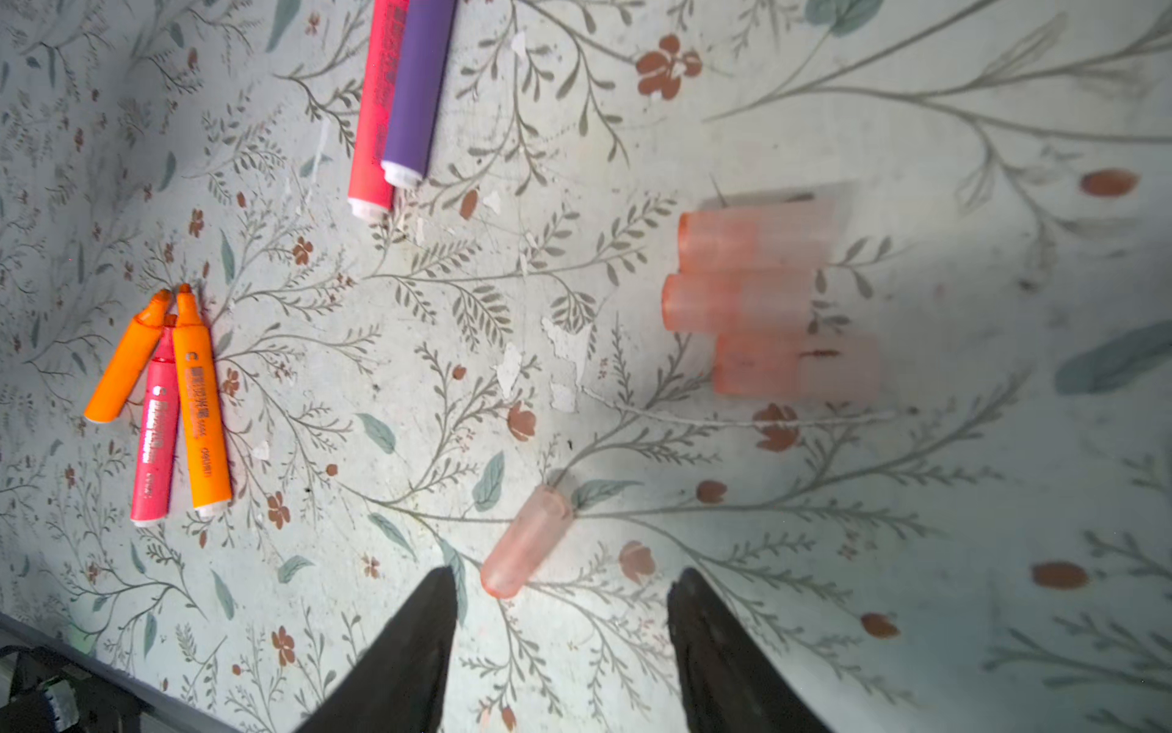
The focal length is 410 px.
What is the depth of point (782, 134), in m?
0.111
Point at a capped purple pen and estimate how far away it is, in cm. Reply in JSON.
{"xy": [419, 89], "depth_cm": 15.4}
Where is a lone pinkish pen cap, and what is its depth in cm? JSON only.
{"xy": [527, 548], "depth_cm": 13.3}
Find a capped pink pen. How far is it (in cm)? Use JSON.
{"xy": [374, 107], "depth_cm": 16.1}
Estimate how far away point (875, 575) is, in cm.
10.2
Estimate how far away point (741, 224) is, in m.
0.104
